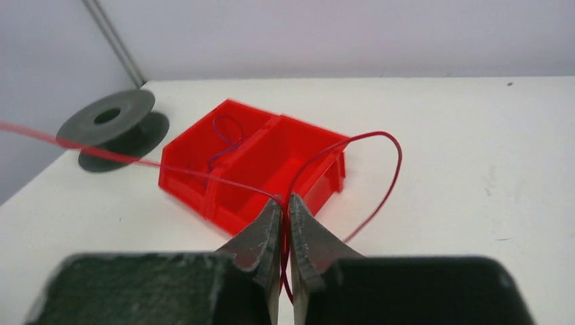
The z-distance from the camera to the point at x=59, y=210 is 507mm.
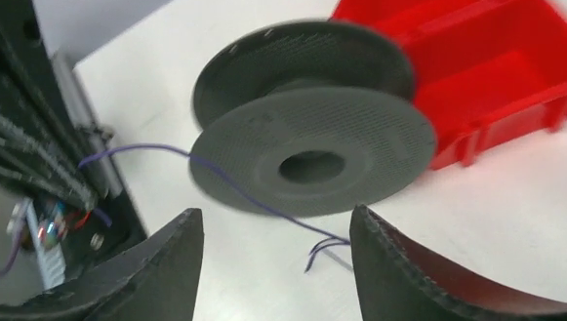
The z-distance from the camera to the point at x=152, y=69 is 618mm.
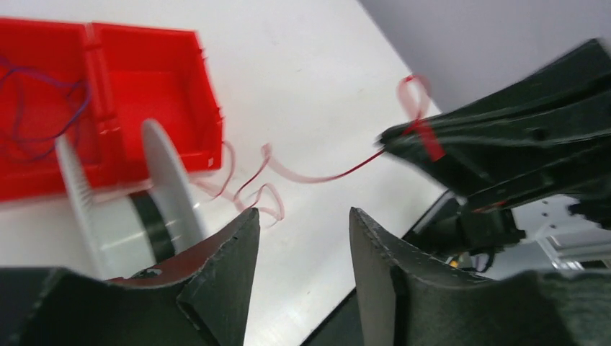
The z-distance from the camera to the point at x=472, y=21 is 610mm.
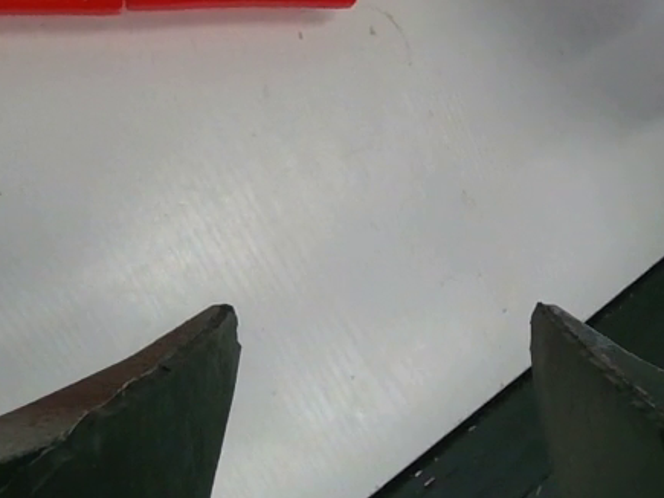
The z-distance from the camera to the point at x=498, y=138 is 423mm.
